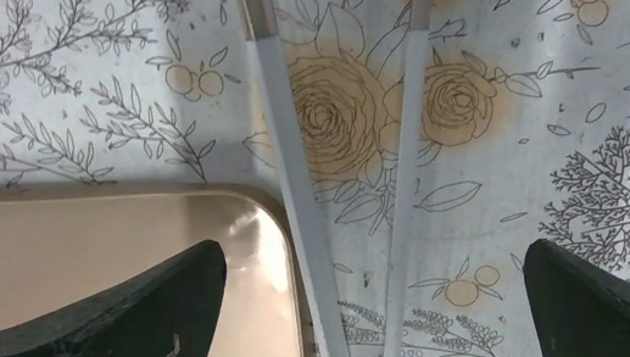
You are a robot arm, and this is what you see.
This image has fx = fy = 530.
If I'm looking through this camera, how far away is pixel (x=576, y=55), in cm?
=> around 15.1 cm
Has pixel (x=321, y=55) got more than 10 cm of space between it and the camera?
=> yep
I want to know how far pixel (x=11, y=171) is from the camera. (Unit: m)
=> around 0.199 m
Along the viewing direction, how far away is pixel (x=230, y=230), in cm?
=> around 18.9 cm
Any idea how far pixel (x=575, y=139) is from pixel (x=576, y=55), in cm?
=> around 2.6 cm
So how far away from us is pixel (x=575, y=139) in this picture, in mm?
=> around 159 mm
